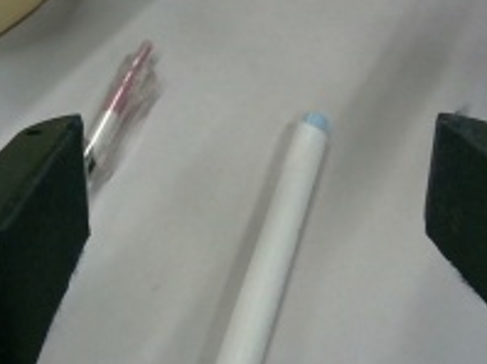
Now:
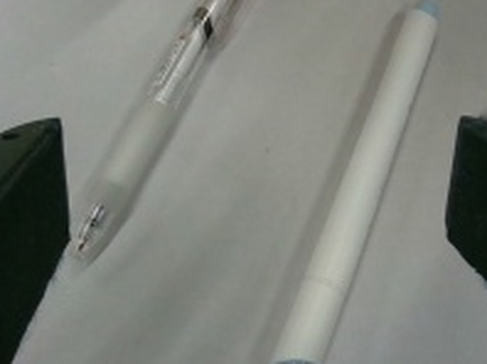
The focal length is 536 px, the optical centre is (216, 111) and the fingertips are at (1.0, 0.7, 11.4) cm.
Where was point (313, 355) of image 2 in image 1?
out of view
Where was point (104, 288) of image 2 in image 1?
out of view
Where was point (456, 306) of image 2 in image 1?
out of view
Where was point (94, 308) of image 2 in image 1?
out of view
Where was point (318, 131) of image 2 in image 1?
[209, 260]
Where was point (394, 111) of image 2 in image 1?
[288, 227]
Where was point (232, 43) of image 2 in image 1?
[119, 170]
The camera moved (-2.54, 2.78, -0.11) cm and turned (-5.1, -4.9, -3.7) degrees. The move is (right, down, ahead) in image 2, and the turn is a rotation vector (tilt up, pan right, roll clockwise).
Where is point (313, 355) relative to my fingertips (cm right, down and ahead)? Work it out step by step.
In image 1: out of view, so can't triangulate
Depth ≈ 14.3 cm
Right of the camera = (x − centre x) × depth ÷ focal length = (313 − 216) × 14.3 ÷ 536 = 2.6 cm
Down from the camera = (y − centre y) × depth ÷ focal length = (355 − 111) × 14.3 ÷ 536 = 6.5 cm
From the fingertips = (right, down, depth) − fingertips = (2.6, 6.5, 14.3) − (1.0, 0.7, 11.4) = (1.6, 5.8, 2.9) cm
Would the fingertips close on that exact spot? no
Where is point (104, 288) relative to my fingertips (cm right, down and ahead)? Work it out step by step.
In image 1: out of view, so can't triangulate
Depth ≈ 15.7 cm
Right of the camera = (x − centre x) × depth ÷ focal length = (104 − 216) × 15.7 ÷ 536 = -3.3 cm
Down from the camera = (y − centre y) × depth ÷ focal length = (288 − 111) × 15.7 ÷ 536 = 5.2 cm
From the fingertips = (right, down, depth) − fingertips = (-3.3, 5.2, 15.7) − (1.0, 0.7, 11.4) = (-4.3, 4.5, 4.3) cm
Would the fingertips close on that exact spot? no
